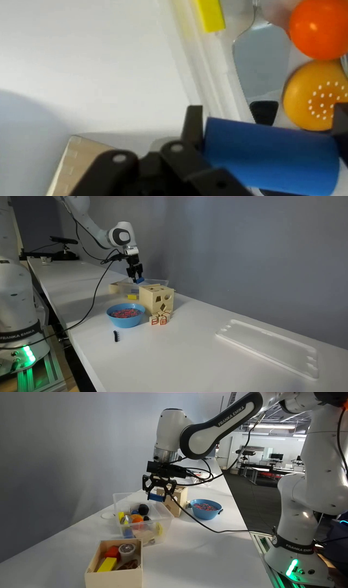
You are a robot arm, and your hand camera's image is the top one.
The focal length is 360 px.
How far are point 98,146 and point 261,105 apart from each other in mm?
153

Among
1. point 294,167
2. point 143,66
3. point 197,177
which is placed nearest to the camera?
point 197,177

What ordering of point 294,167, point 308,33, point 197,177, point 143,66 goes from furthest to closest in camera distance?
point 143,66
point 308,33
point 294,167
point 197,177

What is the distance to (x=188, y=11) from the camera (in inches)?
10.87

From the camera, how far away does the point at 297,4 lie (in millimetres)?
268

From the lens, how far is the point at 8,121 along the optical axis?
0.32 meters

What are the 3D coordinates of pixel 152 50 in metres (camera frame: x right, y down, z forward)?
(-0.017, -0.039, 0.292)

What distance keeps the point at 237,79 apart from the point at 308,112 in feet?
0.22

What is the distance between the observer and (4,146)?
332mm

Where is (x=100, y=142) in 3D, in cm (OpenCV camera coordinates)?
(-6.6, 4.0, 33.6)

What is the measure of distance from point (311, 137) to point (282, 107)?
0.545 ft

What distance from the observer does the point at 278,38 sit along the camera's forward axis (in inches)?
11.32

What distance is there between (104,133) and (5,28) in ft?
0.39

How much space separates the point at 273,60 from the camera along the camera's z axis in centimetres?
29.8

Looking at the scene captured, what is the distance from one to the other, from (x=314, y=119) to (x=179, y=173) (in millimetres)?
226

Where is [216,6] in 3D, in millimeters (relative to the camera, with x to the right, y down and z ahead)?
(31, -68, 260)

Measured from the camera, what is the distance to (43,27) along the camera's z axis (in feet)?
0.90

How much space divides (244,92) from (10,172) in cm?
22.9

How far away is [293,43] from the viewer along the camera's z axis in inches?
11.01

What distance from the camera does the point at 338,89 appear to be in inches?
11.48

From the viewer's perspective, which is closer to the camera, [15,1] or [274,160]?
[274,160]

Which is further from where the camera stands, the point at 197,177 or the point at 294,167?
the point at 294,167

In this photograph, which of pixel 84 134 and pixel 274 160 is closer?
pixel 274 160
